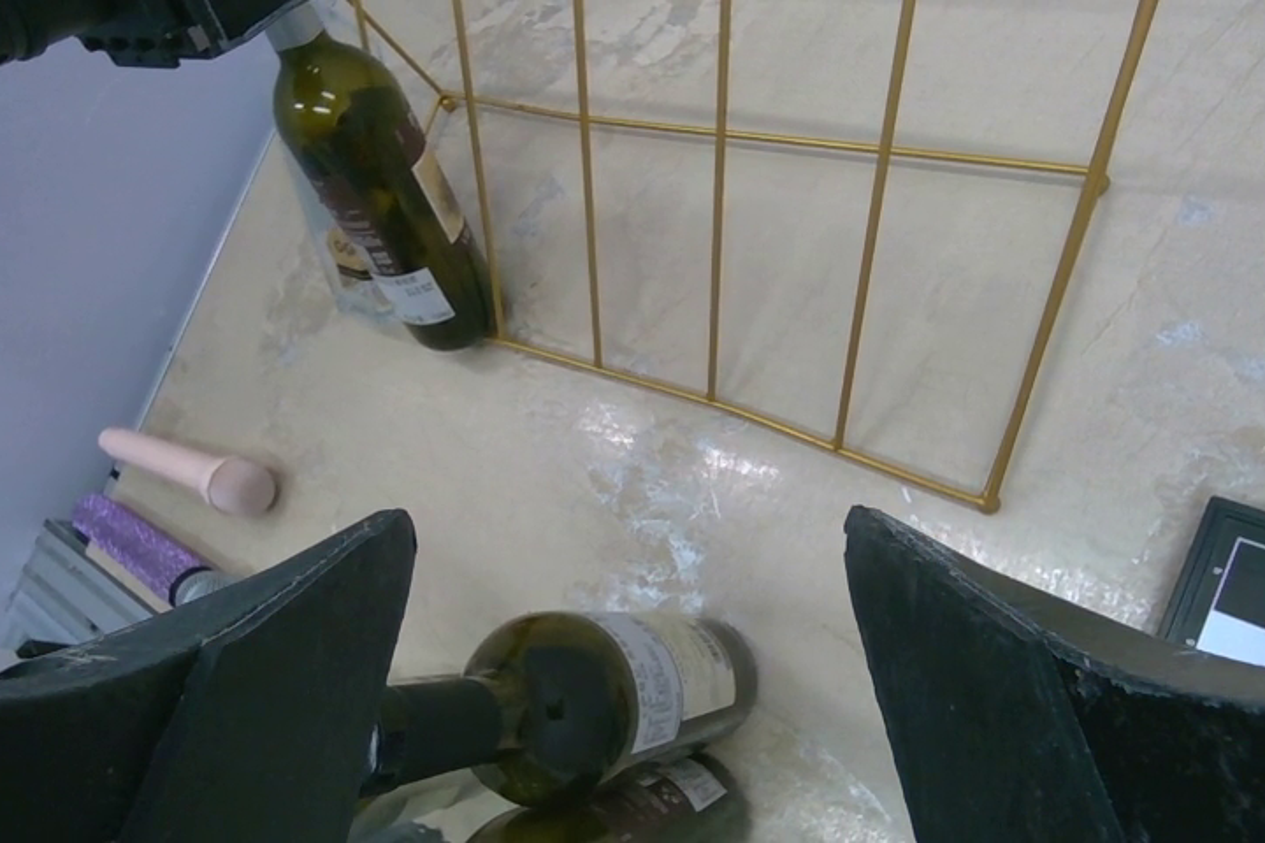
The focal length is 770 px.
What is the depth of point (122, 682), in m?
0.07
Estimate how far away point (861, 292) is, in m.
0.47
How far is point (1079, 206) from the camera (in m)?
0.41
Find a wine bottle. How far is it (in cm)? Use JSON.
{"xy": [345, 122], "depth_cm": 42.8}
